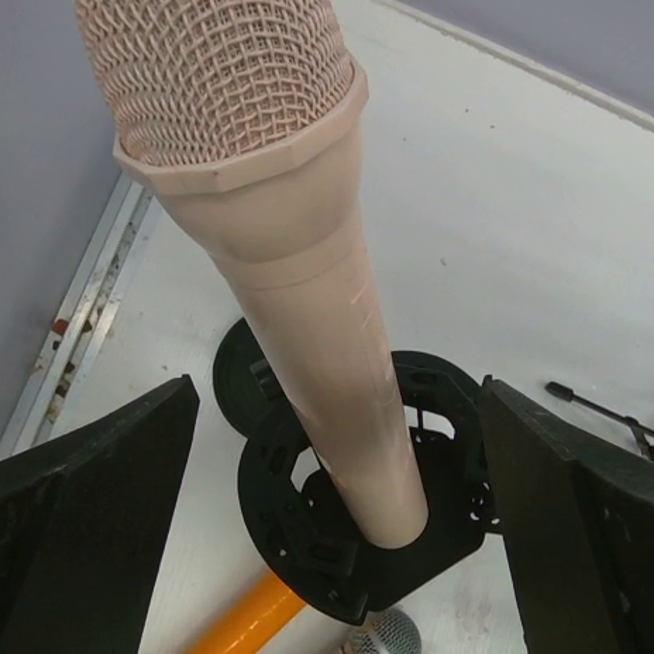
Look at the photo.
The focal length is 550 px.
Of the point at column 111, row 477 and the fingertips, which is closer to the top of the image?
The fingertips.
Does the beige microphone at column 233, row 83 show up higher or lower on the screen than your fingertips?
Higher.
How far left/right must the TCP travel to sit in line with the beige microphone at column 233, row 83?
1.3 cm to the left.
